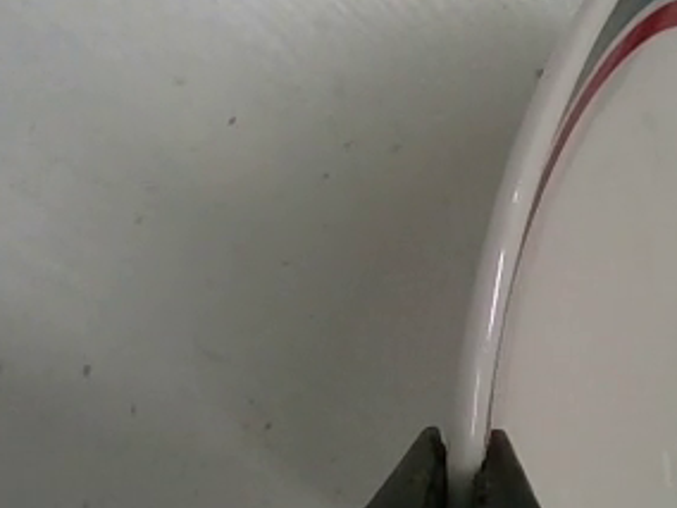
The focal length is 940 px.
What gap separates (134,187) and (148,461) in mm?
82

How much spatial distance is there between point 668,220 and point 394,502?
12.5 cm

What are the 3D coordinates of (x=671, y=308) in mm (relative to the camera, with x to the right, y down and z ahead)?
(78, 13, 211)

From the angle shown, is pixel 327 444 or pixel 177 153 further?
pixel 327 444

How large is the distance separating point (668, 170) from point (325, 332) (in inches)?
5.03

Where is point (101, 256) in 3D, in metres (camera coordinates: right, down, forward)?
(-0.066, 0.002, 0.280)

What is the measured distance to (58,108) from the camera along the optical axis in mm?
273

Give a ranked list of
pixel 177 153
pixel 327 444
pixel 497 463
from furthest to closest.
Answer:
pixel 327 444
pixel 177 153
pixel 497 463

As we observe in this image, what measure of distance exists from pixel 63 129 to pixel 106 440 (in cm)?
9.0

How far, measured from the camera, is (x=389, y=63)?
0.29 metres

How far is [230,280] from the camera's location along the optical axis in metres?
0.29

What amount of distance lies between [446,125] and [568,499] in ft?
0.45

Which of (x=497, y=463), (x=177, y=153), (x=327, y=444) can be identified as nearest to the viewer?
(x=497, y=463)

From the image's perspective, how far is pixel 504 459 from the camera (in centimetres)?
12.6

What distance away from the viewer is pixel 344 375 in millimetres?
299

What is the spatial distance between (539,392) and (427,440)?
60 mm

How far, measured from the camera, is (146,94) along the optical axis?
277 mm

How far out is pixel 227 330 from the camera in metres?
0.29

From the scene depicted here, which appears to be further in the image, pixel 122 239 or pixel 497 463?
pixel 122 239

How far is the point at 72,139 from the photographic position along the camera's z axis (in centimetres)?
27.5

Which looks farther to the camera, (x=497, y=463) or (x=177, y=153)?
(x=177, y=153)

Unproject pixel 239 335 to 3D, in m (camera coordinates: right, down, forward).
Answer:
(-0.029, 0.025, 0.291)

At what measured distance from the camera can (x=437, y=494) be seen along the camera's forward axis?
116mm
